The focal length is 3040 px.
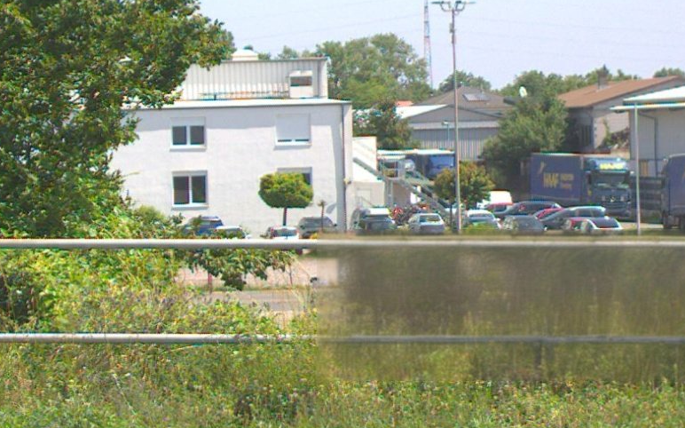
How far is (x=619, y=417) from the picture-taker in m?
16.6

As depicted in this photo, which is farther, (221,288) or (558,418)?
(221,288)

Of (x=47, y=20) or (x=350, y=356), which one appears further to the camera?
(x=47, y=20)

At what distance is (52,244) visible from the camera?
19138mm

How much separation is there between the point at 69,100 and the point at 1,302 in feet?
8.41

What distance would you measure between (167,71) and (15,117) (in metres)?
2.14

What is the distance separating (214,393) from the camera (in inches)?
753

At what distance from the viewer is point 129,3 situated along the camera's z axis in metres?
22.0

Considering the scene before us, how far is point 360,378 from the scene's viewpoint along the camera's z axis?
18.8 meters

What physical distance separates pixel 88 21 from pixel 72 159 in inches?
50.5

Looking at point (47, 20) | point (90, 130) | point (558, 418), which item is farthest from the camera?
point (90, 130)

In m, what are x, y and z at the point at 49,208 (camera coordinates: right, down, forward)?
(-2.20, -0.04, 22.80)

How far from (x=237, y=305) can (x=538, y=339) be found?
7.24 ft

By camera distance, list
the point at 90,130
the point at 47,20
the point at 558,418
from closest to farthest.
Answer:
the point at 558,418 < the point at 47,20 < the point at 90,130

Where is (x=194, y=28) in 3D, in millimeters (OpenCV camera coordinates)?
(-1119, -1397, 23042)

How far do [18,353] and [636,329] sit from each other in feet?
12.9

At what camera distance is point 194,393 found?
19.1 meters

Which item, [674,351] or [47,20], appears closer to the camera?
[674,351]

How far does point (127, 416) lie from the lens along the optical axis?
16.5 m

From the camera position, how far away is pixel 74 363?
1929 cm

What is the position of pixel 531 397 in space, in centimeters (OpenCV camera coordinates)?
(117, 114, 1897)

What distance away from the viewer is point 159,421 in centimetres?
1645

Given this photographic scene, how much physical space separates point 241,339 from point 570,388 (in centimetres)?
210
